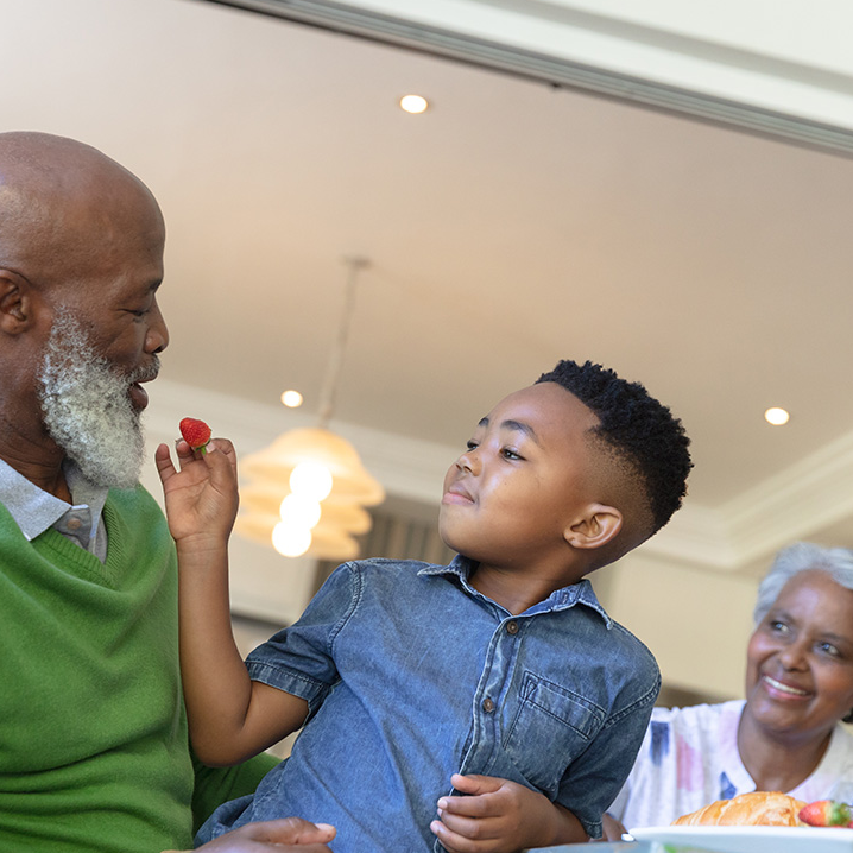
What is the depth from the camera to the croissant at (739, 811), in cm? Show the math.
Edge pixels: (672, 823), (800, 824)
Real size across the line of sight: about 10.7 cm
Size in pixels = sqrt((800 - 672)^2 + (824 - 823)^2) = 128 px
Focal length: about 1310 px
Depth = focal length * real size / size in pixels = 1310 * 10.7 / 128 = 109.5 cm
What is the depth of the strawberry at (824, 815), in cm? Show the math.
Edge pixels: (797, 814), (851, 814)
Real size across the line of sight: about 3.9 cm
Size in pixels = 851 - 797 = 54 px
Depth = focal length * real size / size in pixels = 1310 * 3.9 / 54 = 94.6 cm
